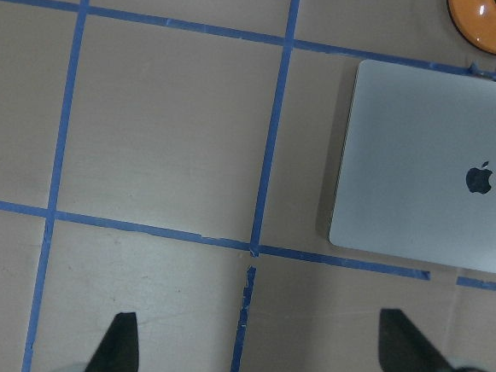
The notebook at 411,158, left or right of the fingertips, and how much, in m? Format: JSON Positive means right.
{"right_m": 0.196}
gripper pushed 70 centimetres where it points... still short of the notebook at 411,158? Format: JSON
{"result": false}
